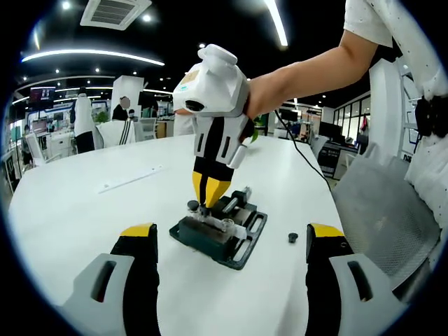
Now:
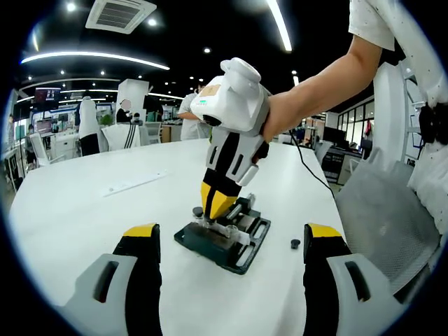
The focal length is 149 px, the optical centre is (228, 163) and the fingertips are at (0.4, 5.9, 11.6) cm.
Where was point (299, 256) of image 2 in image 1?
[297, 252]
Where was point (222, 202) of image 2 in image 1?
[216, 188]
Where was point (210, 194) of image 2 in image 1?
[202, 182]
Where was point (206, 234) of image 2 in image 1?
[201, 228]
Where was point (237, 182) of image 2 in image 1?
[228, 164]
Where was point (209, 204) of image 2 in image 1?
[203, 193]
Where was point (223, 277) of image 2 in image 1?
[220, 273]
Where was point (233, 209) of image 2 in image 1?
[229, 203]
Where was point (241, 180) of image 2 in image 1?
[231, 161]
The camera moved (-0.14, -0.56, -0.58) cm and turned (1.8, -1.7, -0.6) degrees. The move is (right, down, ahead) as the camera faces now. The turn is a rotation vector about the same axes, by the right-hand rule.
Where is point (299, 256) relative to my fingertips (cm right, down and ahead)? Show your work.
Match in image 1: (297, 252)
Lens distortion: too large to triangulate
Depth by eye ≈ 21.1 cm
Right of the camera ≈ 13.0 cm
Down from the camera ≈ 17.2 cm
From the fingertips = (right, down, depth) − fingertips = (13.0, 17.2, 21.1) − (0.4, 5.9, 11.6) = (12.6, 11.3, 9.5) cm
Between the fingers? no
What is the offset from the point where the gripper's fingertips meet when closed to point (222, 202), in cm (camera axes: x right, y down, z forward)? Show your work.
Match in image 1: (216, 188)
Lens distortion: small
Without the rotation = (216, 188) rotated by (-1.8, 1.7, 0.6) degrees = (220, 193)
Shift in y = 193 − 202 = -9 px, too small to triangulate
Depth by eye ≈ 19.5 cm
Right of the camera = (x − centre x) × depth ÷ focal length = (222 − 228) × 19.5 ÷ 149 = -0.8 cm
Down from the camera = (y − centre y) × depth ÷ focal length = (202 − 163) × 19.5 ÷ 149 = 5.1 cm
From the fingertips = (right, down, depth) − fingertips = (-0.8, 5.1, 19.5) − (0.4, 5.9, 11.6) = (-1.2, -0.8, 7.9) cm
Between the fingers? no
